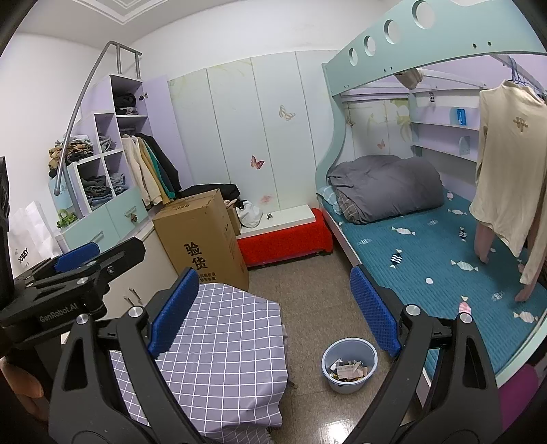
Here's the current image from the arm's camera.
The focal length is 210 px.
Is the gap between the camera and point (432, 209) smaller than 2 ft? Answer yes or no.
No.
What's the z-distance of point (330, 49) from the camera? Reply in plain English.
Roughly 4.8 ft from the viewpoint.
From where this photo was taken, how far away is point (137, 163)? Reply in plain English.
Roughly 4.1 ft.
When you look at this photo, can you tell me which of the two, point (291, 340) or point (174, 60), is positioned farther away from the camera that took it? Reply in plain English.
Point (174, 60), by depth.
